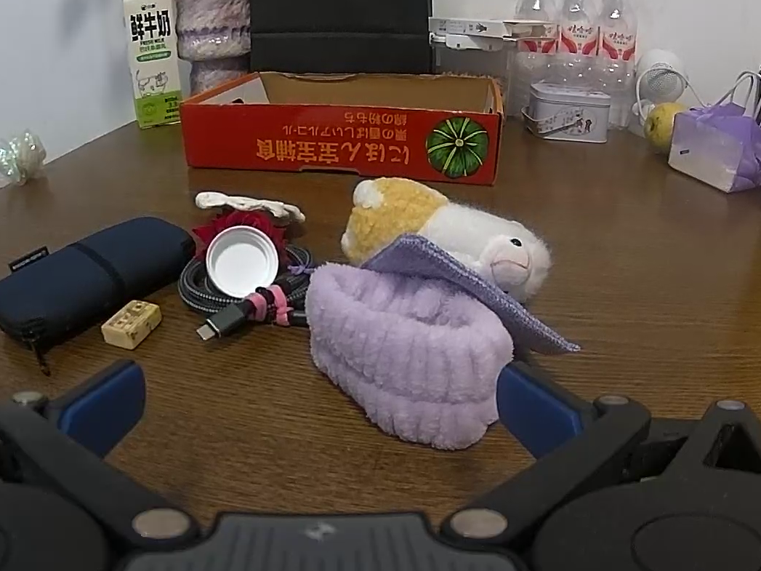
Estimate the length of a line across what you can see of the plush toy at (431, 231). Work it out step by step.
Physical size ≈ 11.8 cm
Endpoints: (351, 214), (550, 258)
Size in the image = √((550 - 351)² + (258 - 214)²) = 204 px
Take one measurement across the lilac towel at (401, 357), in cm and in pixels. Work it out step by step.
Physical size ≈ 6.9 cm
Endpoints: (385, 430), (420, 277)
Size in the image = √((420 - 385)² + (430 - 277)²) = 157 px
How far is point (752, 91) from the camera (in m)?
0.647
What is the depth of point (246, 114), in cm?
52.8
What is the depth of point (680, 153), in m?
0.529
